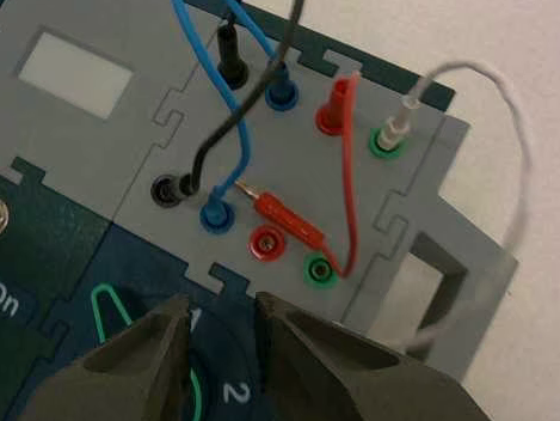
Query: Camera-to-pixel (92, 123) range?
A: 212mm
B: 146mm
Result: A
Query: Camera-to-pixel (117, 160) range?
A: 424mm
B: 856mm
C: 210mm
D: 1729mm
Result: C
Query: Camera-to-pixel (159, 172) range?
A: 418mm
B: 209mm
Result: B
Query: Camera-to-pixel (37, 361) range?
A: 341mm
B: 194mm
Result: B
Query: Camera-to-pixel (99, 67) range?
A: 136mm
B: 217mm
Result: B
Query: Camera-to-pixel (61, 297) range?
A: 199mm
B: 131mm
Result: A
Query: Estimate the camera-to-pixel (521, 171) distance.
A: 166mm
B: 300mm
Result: B
